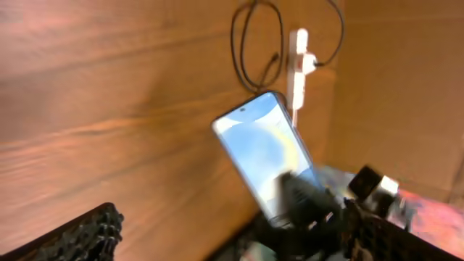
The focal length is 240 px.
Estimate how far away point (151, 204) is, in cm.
38.4
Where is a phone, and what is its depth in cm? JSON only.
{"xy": [257, 133], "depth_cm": 25.7}
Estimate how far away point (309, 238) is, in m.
0.264
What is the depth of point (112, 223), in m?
0.091
